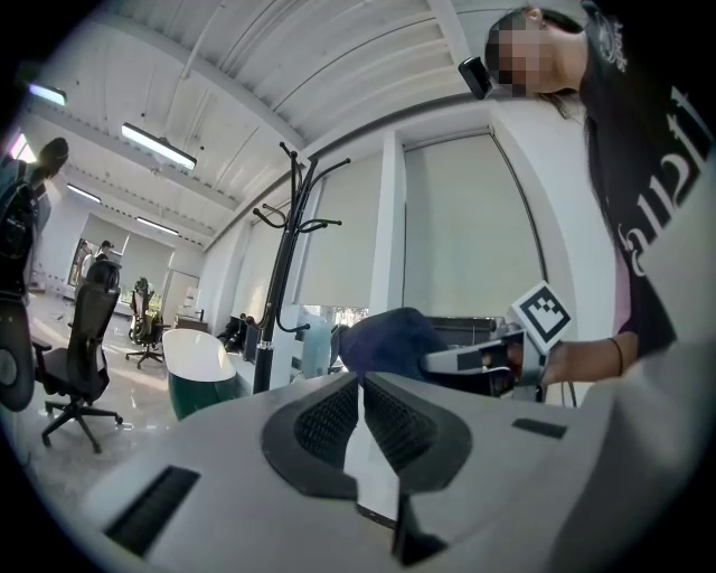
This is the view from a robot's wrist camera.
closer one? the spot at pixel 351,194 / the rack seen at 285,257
The rack seen at 285,257
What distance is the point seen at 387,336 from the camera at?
20.8 cm
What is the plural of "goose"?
Geese
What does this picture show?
It shows a gripper's view of an office where a person holds a device with a marker cube near a dark blue cloth item and a black coat stand.
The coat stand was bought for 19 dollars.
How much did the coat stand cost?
19 dollars
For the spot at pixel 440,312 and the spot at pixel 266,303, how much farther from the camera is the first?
35.2 cm
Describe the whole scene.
A fisheye view looks past black gripper fingers into a bright office with a white ceiling, long lights and pale window blinds. A black coat stand rises in the middle, with black office chairs on the left. On the right, a person in a dark top with white lettering holds a device with a black-and-white marker cube next to a dark blue cloth item.
